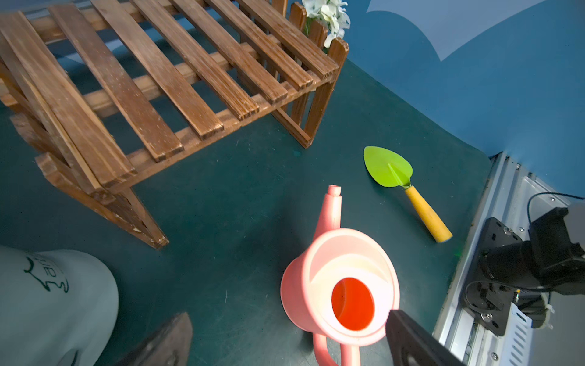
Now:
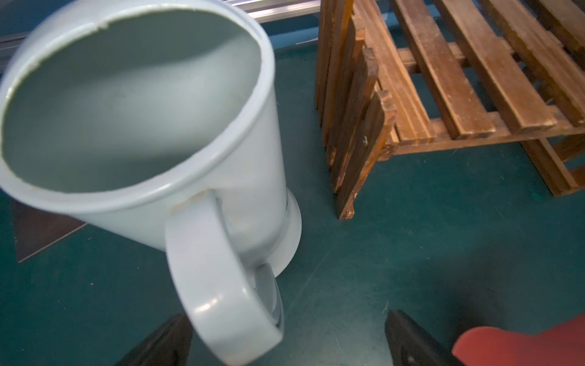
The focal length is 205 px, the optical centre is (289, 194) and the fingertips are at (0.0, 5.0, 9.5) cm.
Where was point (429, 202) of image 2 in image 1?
[231, 191]
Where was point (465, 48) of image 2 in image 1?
[153, 80]
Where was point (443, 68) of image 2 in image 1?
[132, 104]
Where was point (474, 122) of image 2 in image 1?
[164, 144]
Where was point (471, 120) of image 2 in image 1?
[161, 144]
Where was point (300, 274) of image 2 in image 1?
[137, 324]
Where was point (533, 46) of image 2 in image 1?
[201, 68]
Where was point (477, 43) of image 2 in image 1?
[158, 74]
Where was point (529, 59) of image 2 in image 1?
[203, 78]
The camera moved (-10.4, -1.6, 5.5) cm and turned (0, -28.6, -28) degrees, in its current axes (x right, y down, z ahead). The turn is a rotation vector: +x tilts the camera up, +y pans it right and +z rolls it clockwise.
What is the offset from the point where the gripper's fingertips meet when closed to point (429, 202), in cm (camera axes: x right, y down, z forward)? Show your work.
Same point in image 1: (231, 191)
Lens distortion: small
With the camera's turn undone = (231, 191) rotated by (0, 28.6, 28) degrees = (340, 189)
Disparity in x = 340 − 429 = -89 px
Pixels from centre = 340 − 289 = 51 px
Depth = (focal length × move right − pixels from centre × move ahead) / disparity = (205 × (-10.4) − 51 × 5.5) / (-89) = (-2132 − 280.5) / (-89) = -2412.5 / (-89) = 27.1 cm
Right of the camera ≈ 18.6 cm
Down from the camera ≈ 0.9 cm
Offset = (right, down, depth) − fingertips = (18.6, 0.9, 27.1) − (0.0, 5.0, 9.5) = (18.6, -4.1, 17.6) cm
Would closing now pinch that exact spot? no
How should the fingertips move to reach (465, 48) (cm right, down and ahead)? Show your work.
Same point in image 1: (153, 80)
Lens distortion: small
With the camera's turn undone = (153, 80) rotated by (0, 28.6, 28) degrees = (326, 71)
Disparity in x = 326 − 465 = -139 px
Pixels from centre = 326 − 289 = 37 px
Depth = (focal length × move right − pixels from centre × move ahead) / disparity = (205 × (-10.4) − 37 × 5.5) / (-139) = (-2132 − 203.5) / (-139) = -2335.5 / (-139) = 16.8 cm
Right of the camera ≈ 14.5 cm
Down from the camera ≈ -11.2 cm
Offset = (right, down, depth) − fingertips = (14.5, -11.2, 16.8) − (0.0, 5.0, 9.5) = (14.5, -16.2, 7.3) cm
Would closing now pinch that exact spot? no
